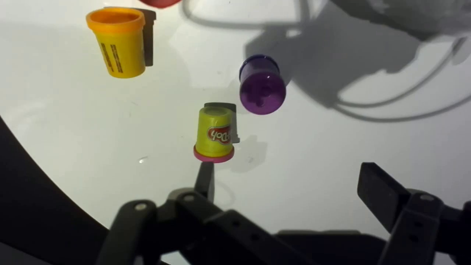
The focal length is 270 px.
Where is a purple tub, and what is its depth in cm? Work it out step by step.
Pixel: (262, 87)
Edges: (240, 85), (285, 84)
Apparent size = √((285 − 240)² + (85 − 84)²) = 45 px
Actual size ≈ 4.3 cm
Distance = focal length × actual size ÷ apparent size = 270 × 4.3 ÷ 45 = 25.8 cm
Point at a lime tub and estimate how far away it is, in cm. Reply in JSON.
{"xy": [214, 134], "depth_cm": 29.3}
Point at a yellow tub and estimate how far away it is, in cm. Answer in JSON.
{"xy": [121, 49], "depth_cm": 24.8}
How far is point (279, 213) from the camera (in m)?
0.44
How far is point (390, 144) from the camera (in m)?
0.36
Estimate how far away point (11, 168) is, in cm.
131.8
